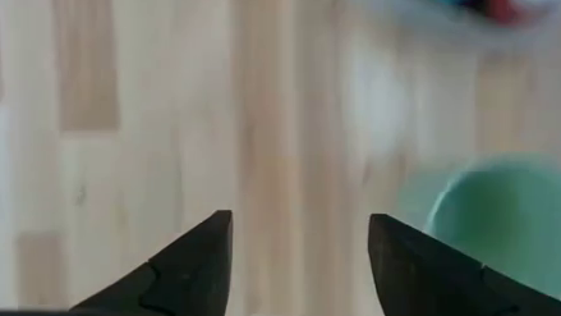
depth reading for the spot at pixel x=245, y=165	306 millimetres
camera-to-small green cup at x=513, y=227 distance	223 millimetres
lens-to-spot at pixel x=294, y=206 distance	308 millimetres
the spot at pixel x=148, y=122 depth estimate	305 millimetres
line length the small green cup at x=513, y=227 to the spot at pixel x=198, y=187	202 millimetres
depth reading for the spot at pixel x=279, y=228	308 millimetres
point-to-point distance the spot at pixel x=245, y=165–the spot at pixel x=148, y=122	79 millimetres
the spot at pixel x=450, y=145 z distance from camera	306 millimetres
